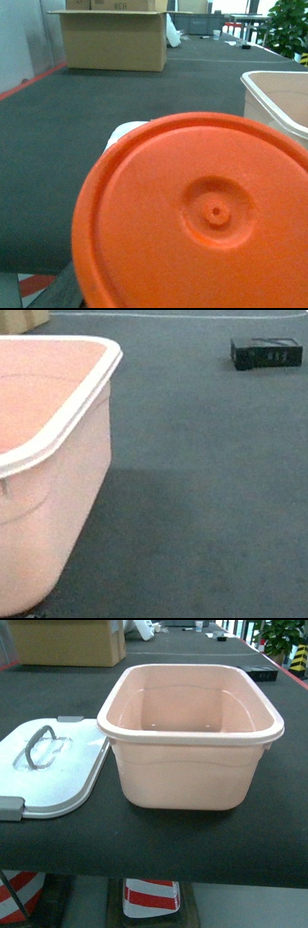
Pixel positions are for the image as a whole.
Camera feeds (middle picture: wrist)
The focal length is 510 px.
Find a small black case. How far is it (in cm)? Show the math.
Position in the image: (266, 352)
Edges: (230, 355), (302, 350)
Apparent size = √((302 - 230)² + (355 - 350)²) = 72 px
True size ≈ 14.6 cm
Depth = focal length × true size / apparent size = 510 × 14.6 / 72 = 103.4 cm
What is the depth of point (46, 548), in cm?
37.4
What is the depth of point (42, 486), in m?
0.346
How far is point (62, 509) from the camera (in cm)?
39.6
